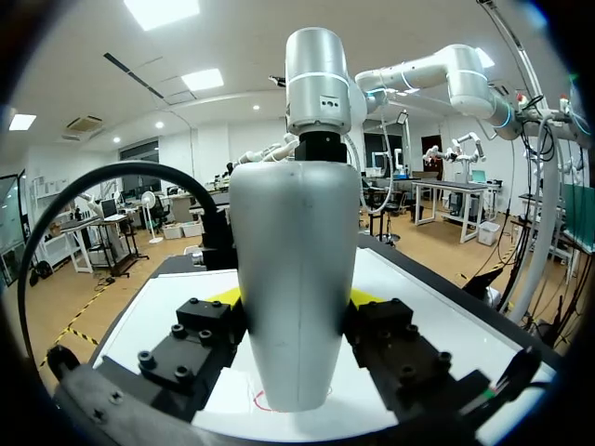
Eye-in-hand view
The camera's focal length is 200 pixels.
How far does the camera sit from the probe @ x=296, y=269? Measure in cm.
Somewhere near 7.1 cm.
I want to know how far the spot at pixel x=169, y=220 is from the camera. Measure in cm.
409.2 cm or so.
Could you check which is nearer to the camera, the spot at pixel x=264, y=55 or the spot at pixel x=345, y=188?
Closer: the spot at pixel x=345, y=188
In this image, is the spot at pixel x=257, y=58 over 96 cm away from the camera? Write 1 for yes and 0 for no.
1
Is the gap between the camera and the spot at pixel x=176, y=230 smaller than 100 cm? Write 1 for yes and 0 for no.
0
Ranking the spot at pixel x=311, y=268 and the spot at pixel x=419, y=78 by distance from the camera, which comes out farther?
It would be the spot at pixel x=419, y=78.
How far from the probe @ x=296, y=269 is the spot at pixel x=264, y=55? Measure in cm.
I get 292.9 cm.
